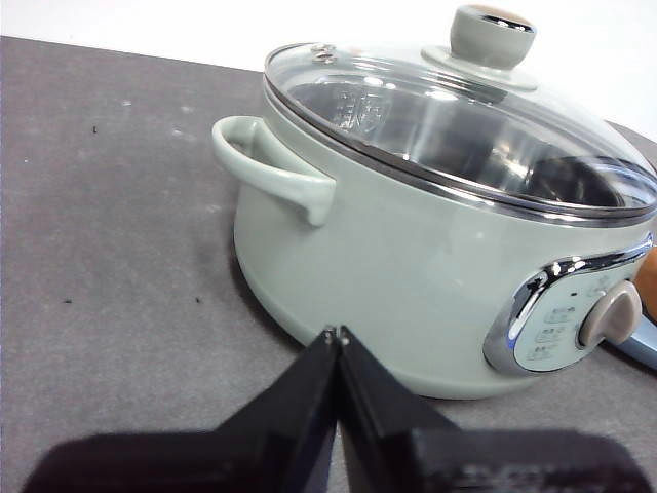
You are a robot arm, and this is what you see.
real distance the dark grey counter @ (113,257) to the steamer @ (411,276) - 213 millimetres
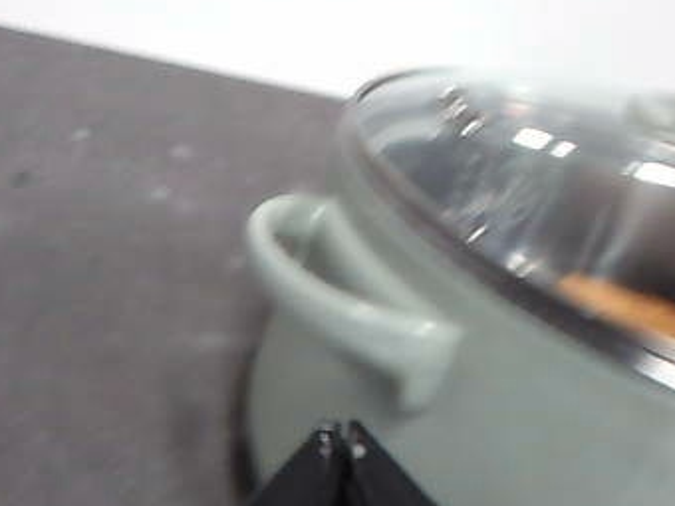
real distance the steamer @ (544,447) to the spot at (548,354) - 25 millimetres
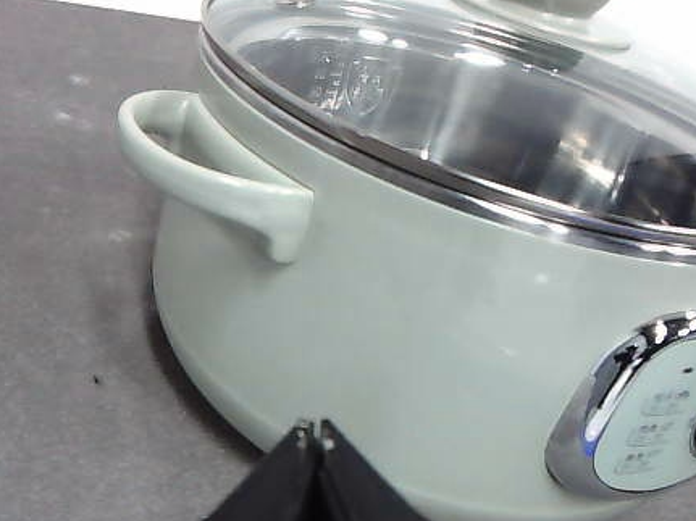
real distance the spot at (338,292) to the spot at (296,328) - 22 millimetres
